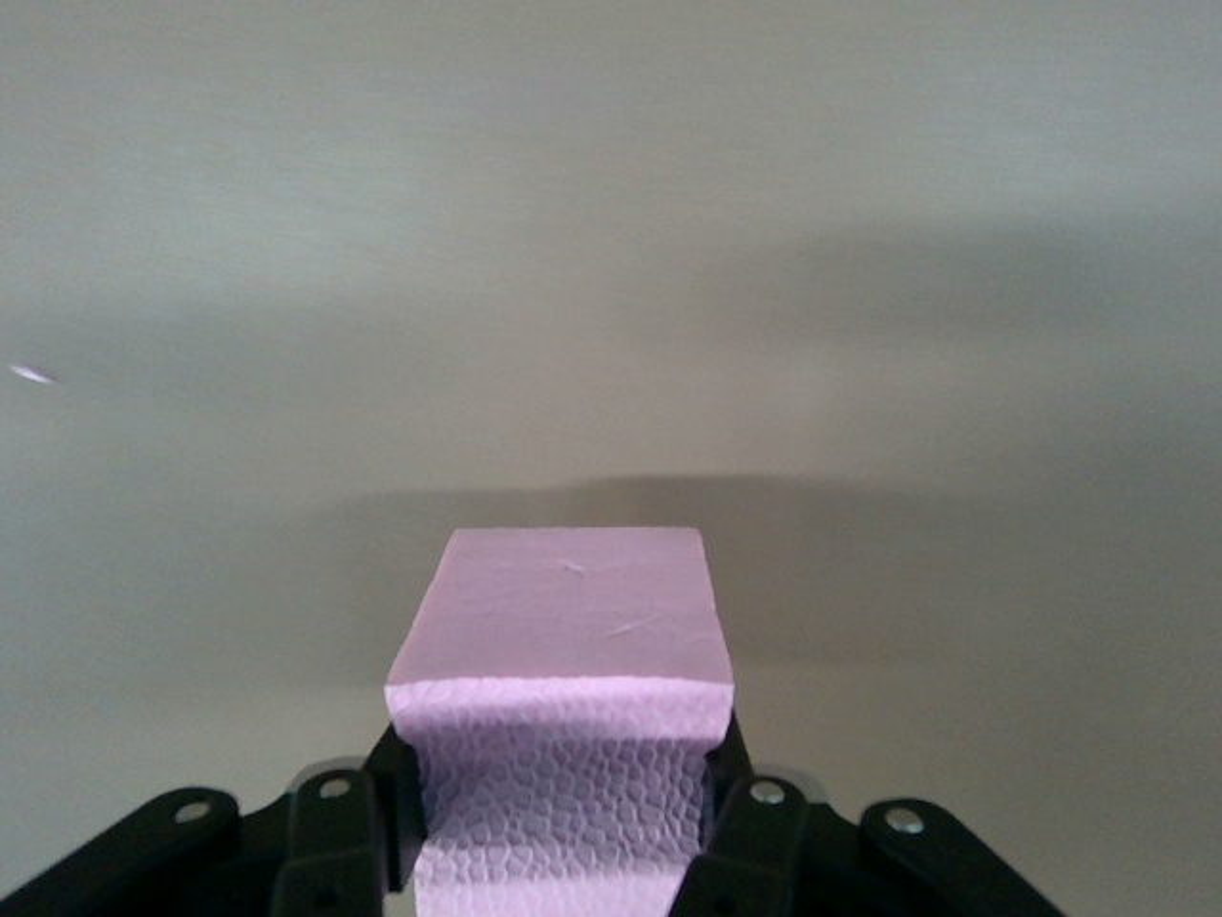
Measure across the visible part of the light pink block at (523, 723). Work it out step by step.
Real size: about 5.7 cm
Endpoints: (394, 723), (726, 723)
Size in the image = 726 - 394 = 332 px
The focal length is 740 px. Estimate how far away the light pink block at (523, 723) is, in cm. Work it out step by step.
Depth = focal length * real size / size in the image = 740 * 5.7 / 332 = 12.7 cm
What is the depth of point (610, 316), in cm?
22.7
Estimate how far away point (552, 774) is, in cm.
12.8
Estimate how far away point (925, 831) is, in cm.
10.4
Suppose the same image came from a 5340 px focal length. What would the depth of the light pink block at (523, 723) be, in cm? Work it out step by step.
Depth = focal length * real size / size in the image = 5340 * 5.7 / 332 = 91.7 cm
